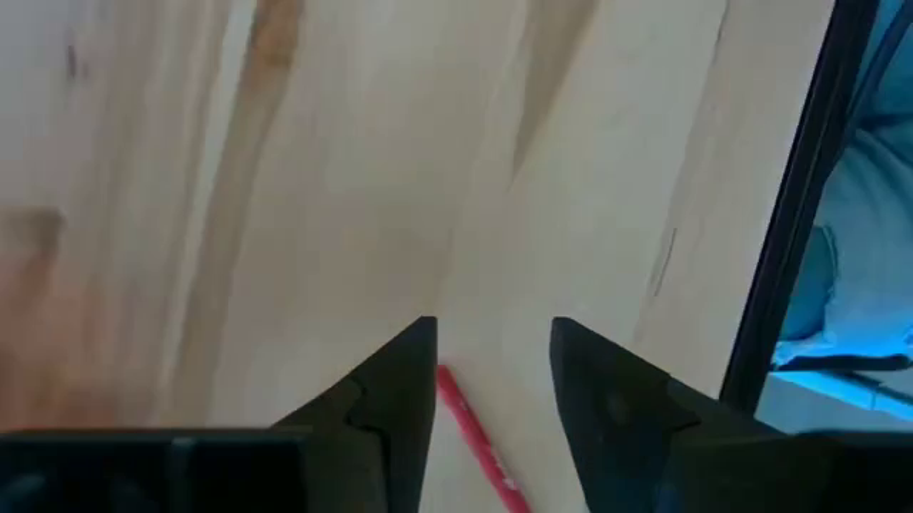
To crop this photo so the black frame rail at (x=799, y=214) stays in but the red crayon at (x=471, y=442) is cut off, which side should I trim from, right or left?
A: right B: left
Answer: B
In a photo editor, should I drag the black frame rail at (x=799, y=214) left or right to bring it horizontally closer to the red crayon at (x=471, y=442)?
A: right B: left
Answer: B
